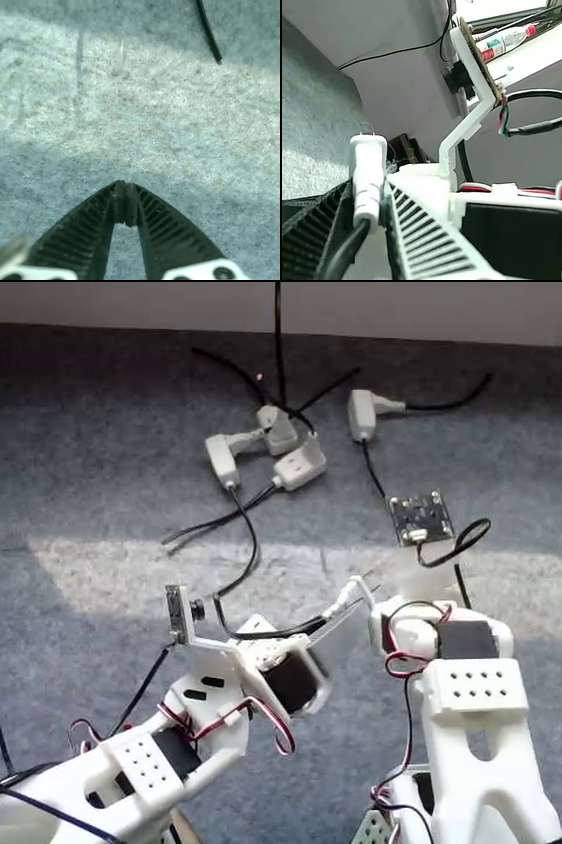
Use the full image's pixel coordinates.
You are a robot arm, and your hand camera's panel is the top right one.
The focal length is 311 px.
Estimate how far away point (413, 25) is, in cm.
67.9
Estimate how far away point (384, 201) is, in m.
0.119
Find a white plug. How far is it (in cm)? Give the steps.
Position in the image: (368, 160)
Edges: (352, 185), (383, 185)
Size in the image = 383 − 352 = 31 px
Physical size ≈ 1.2 cm
Depth = focal length × physical size / size in the image = 311 × 1.2 / 31 = 12.0 cm
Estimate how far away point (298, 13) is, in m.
0.553
